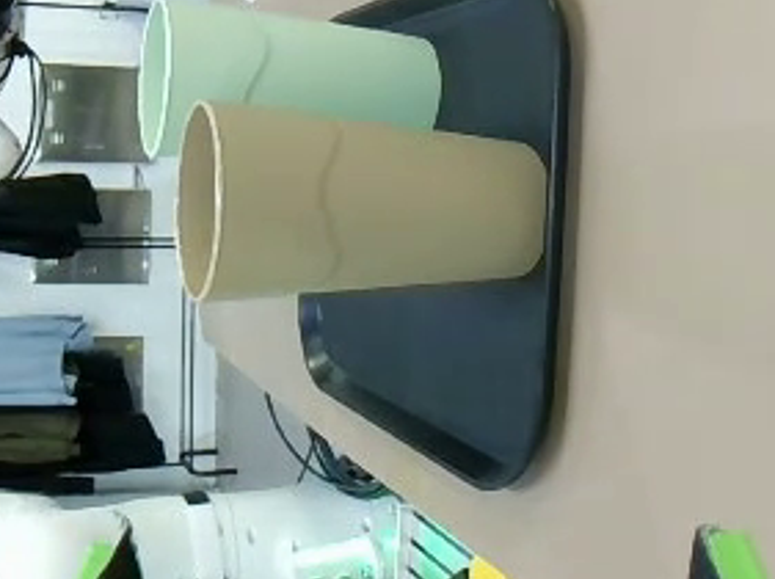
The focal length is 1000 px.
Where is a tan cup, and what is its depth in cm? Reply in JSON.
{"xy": [296, 199], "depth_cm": 39.2}
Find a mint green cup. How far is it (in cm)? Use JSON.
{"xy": [205, 53], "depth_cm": 48.4}
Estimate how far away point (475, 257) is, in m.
0.446
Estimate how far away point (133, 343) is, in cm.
429.1
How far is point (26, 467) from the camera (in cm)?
393.8
